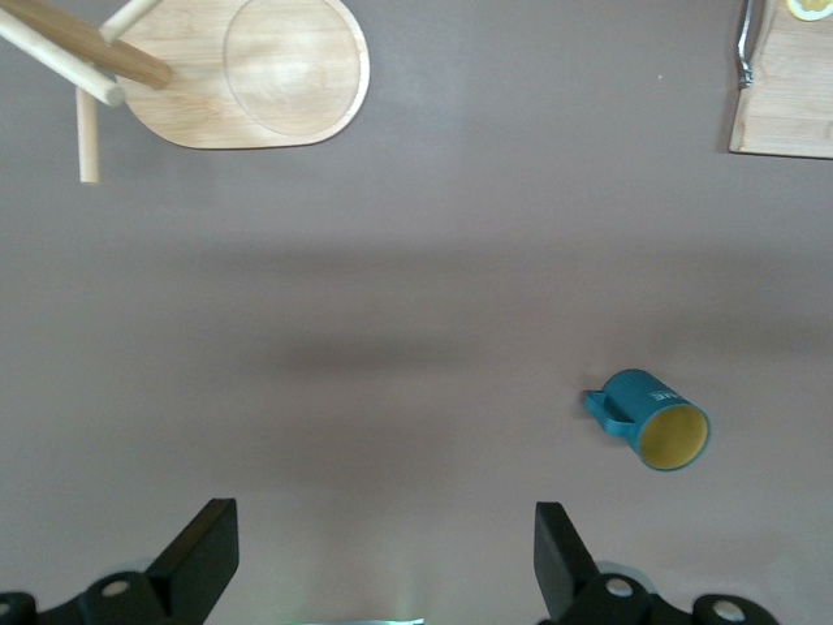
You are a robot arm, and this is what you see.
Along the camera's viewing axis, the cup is 52.8 cm out.
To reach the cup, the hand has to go right.
